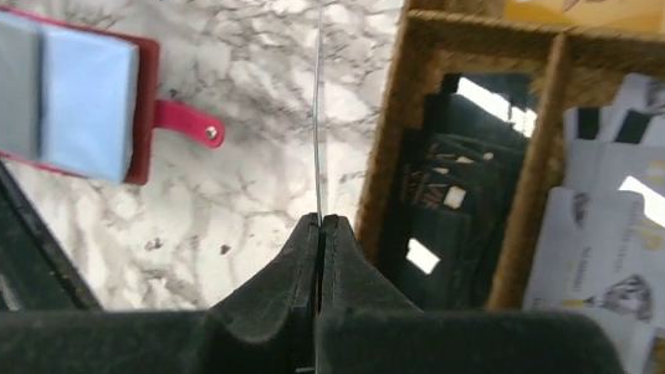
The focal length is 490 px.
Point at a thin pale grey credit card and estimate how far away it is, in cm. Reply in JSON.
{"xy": [9, 45], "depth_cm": 30.9}
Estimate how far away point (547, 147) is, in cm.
26.5
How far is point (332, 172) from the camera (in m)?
0.355
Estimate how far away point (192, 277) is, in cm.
41.1
